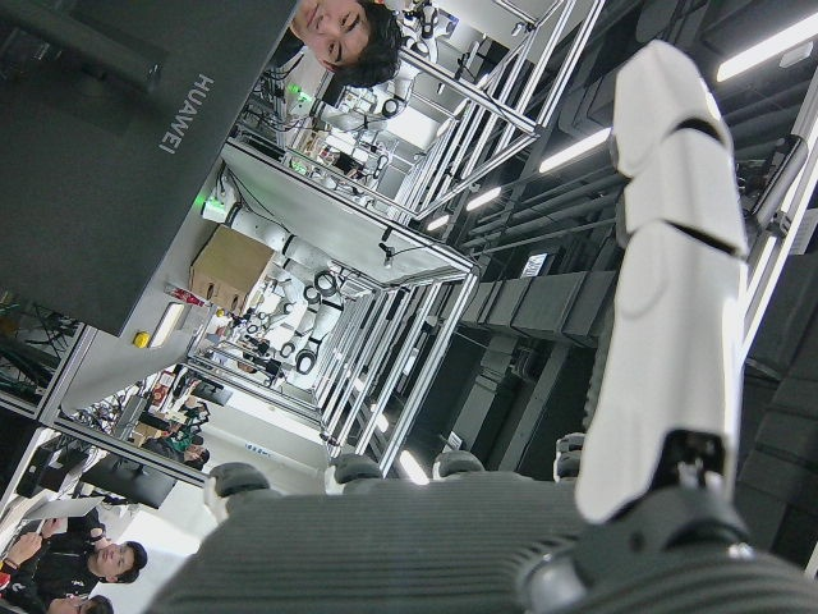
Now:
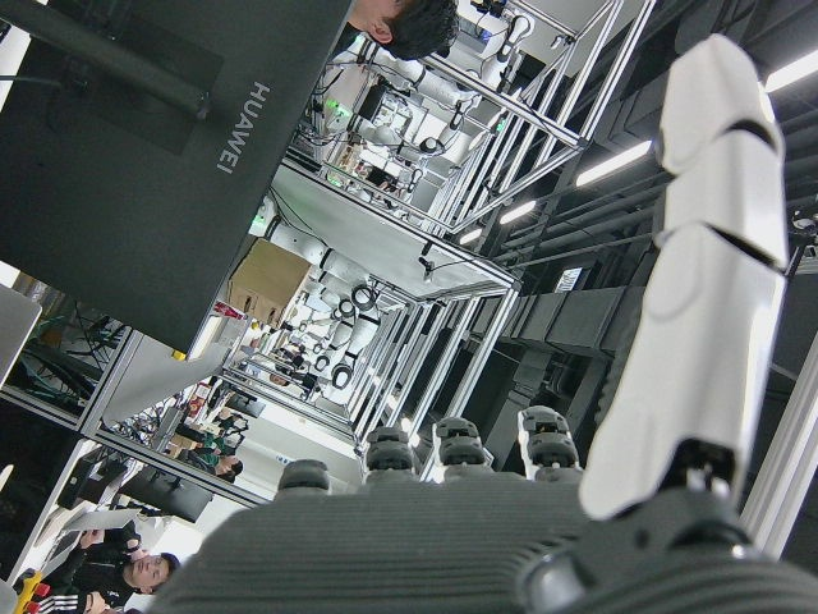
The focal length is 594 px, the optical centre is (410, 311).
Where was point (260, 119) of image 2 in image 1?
[204, 105]
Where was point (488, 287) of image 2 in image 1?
[450, 272]
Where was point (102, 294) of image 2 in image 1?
[46, 277]
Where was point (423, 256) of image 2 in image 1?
[383, 242]
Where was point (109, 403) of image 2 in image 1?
[67, 391]
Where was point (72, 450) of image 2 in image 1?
[30, 439]
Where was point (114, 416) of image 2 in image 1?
[73, 404]
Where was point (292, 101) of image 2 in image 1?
[231, 87]
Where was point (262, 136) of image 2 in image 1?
[202, 121]
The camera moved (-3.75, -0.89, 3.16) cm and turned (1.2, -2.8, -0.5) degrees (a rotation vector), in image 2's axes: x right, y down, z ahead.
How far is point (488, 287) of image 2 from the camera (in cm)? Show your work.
Same point in image 1: (450, 272)
Lens distortion: small
With the camera's turn undone = (450, 272) rotated by (-1.2, 2.8, 0.5) degrees = (480, 285)
Shift in x = 480 - 488 = -8 px, too small to triangulate
Estimated depth ≈ 255.3 cm
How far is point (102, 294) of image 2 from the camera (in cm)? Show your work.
Same point in image 1: (46, 277)
Lens distortion: small
With the camera's turn undone = (46, 277) rotated by (-1.2, 2.8, 0.5) degrees = (85, 287)
Shift in x = 85 - 102 = -17 px
Pixels from centre = 85 - 410 = -325 px
Depth = (focal length · move right - pixels from centre · move ahead) / shift = (594 · (-3.75) - (-325) · 3.16) / (-17) = (-2227.5 - (-1027)) / (-17) = -1200.5 / (-17) = 70.6 cm
